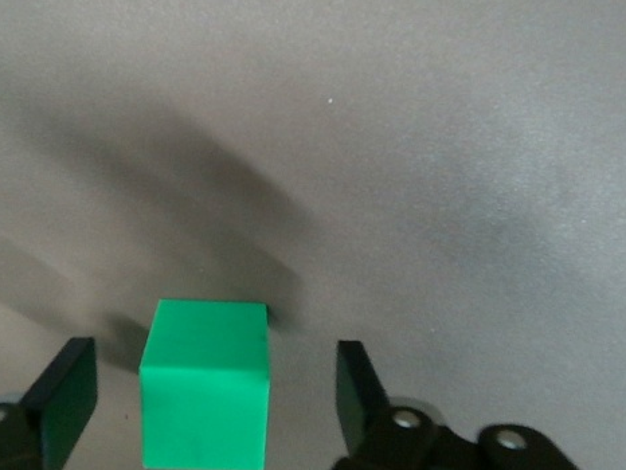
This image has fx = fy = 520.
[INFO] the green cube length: 0.044 meters
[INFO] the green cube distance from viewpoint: 0.122 meters
